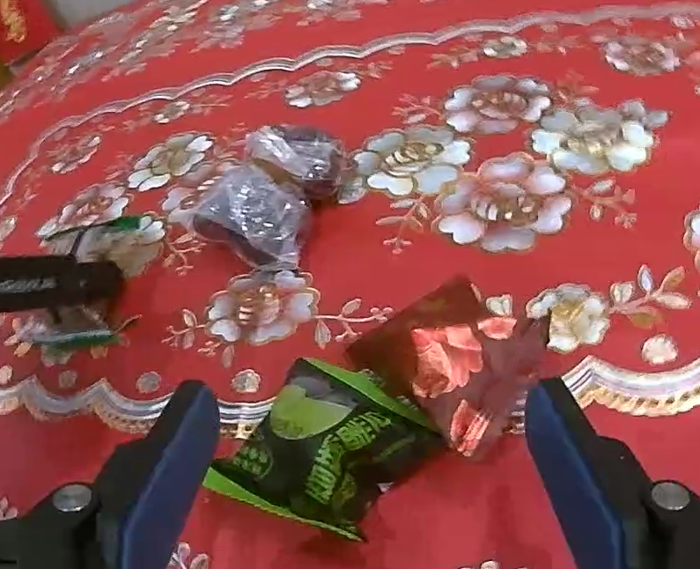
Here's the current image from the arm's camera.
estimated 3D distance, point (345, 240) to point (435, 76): 13.2 cm
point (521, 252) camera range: 20.7 cm
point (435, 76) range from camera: 30.3 cm
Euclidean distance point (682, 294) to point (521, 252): 6.7 cm
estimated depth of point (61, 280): 17.5 cm
